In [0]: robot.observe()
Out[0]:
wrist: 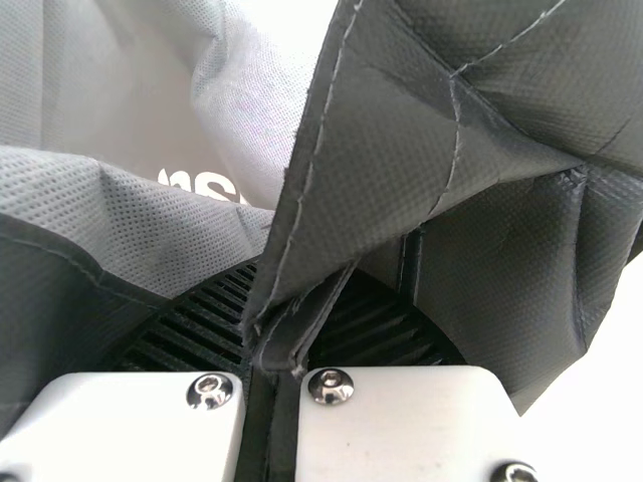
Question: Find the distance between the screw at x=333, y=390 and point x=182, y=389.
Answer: About 2.6 centimetres.

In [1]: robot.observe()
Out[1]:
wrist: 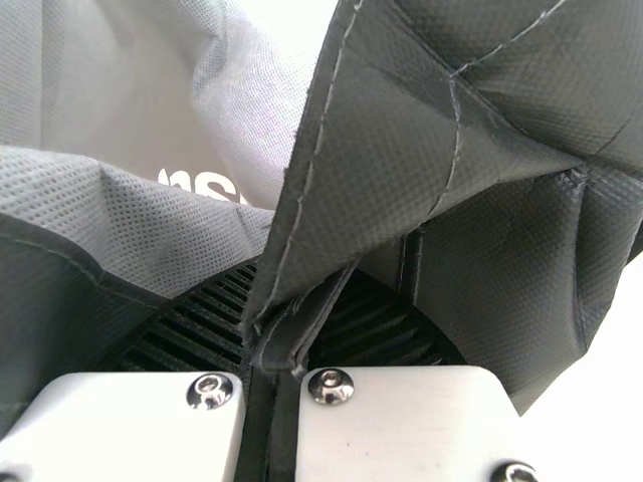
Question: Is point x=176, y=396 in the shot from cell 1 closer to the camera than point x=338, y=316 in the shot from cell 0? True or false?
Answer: True.

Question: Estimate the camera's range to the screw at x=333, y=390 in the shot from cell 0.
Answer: About 6.7 centimetres.

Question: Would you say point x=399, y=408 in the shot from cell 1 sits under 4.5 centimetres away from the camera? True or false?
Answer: False.

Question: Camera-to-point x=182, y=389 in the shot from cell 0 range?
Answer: About 6.7 centimetres.

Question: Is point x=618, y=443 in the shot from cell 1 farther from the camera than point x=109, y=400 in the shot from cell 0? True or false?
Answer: True.

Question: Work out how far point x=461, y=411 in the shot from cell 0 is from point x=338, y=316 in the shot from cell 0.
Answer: About 3.4 centimetres.

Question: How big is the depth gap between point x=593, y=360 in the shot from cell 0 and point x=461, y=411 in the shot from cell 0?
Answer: About 24.5 centimetres.

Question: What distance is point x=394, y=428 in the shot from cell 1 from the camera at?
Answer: About 6.2 centimetres.

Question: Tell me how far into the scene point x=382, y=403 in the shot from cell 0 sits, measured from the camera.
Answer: About 6.5 centimetres.

